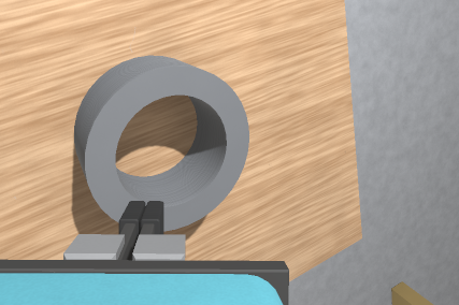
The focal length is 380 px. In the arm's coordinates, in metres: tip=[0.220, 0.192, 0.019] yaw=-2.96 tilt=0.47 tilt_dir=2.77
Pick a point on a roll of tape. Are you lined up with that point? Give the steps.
Roll of tape: at (194, 171)
Where the gripper would land: (107, 158)
Gap right in the picture: about 0.068 m
Gap up in the picture: about -0.032 m
Picture right, in the arm's axes = (cos(yaw), sin(yaw)) = (cos(-2.96), sin(-2.96)) = (-0.984, -0.181)
Picture up, in the arm's axes = (-sin(yaw), cos(yaw)) = (0.181, -0.984)
Move = gap right * picture right + gap up * picture up = 0.068 * (-0.984, -0.181) + (-0.032) * (0.181, -0.984) = (-0.073, 0.019) m
Target = tip + move = (0.220, 0.192) + (-0.073, 0.019) = (0.147, 0.211) m
Length of the move = sqrt((-0.073)^2 + 0.019^2) = 0.075 m
Lined up (within 0.02 m)? 0.075 >= 0.02, so no
